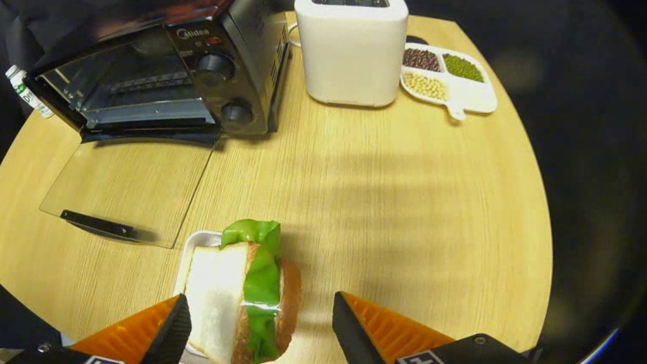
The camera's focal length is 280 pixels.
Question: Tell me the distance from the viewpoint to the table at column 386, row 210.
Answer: About 30.0 centimetres.

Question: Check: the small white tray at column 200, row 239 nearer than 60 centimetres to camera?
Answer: Yes.

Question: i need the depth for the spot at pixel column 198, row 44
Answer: About 19.0 centimetres.

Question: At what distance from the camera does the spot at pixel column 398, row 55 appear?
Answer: About 27.9 centimetres.

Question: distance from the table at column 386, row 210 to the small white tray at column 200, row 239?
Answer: About 19.5 centimetres.

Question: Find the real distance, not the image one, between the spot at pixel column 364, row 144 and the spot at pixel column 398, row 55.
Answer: About 12.9 centimetres.

